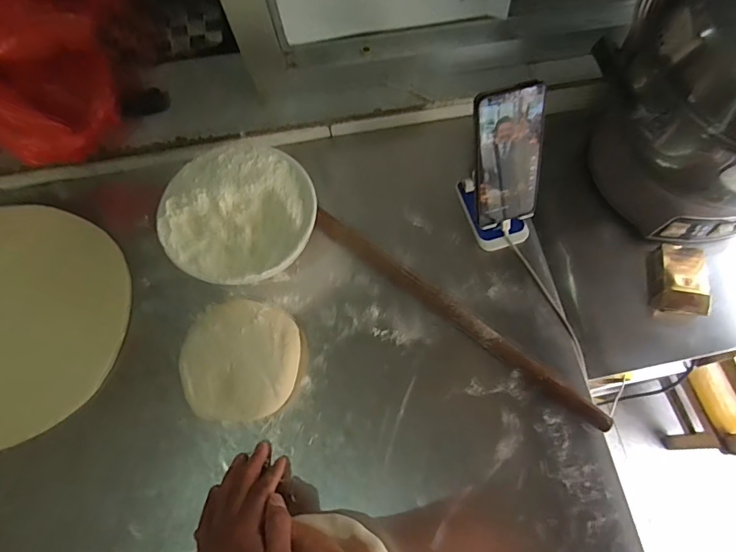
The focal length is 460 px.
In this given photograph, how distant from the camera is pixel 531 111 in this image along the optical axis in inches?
18.29

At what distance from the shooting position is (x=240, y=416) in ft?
1.687

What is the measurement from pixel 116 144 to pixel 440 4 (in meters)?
0.458

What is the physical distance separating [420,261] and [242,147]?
0.257 metres

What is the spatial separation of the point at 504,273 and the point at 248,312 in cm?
31.6

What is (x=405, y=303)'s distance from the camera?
1.886ft

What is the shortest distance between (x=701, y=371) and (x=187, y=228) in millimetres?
1119

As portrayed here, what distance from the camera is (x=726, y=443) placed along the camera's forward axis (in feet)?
3.142

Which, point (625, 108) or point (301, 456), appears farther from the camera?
point (301, 456)

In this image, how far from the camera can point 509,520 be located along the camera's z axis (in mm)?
475

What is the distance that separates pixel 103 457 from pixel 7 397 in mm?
160

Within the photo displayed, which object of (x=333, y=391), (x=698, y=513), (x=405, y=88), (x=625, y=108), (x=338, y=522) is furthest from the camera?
(x=698, y=513)

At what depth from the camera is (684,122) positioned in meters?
0.499

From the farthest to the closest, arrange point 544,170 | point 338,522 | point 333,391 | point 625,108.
point 544,170 > point 333,391 > point 338,522 > point 625,108

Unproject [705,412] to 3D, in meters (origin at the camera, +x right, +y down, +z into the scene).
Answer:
(0.789, 0.320, 1.004)

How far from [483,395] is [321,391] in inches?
7.43

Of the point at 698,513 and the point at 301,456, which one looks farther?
the point at 698,513

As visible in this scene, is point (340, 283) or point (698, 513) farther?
point (698, 513)

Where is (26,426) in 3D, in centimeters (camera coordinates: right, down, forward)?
(-40.4, 18.0, 59.2)

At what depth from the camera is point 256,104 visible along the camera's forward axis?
0.670 metres

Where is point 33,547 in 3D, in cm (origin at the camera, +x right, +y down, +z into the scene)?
(-35.1, 28.7, 52.3)

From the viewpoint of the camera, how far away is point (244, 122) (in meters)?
0.662

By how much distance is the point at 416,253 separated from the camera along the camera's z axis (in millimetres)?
597
